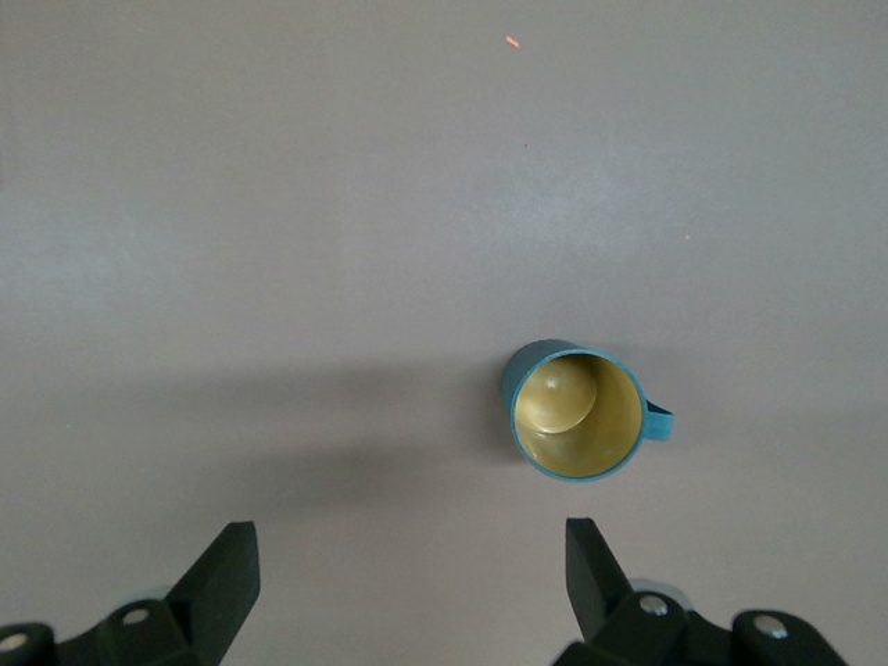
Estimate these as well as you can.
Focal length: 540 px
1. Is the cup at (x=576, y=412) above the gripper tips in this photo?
yes
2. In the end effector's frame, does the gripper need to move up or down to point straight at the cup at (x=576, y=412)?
down
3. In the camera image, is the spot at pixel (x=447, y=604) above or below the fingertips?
below
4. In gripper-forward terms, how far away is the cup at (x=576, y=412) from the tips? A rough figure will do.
240mm
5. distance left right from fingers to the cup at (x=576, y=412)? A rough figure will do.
111mm to the right
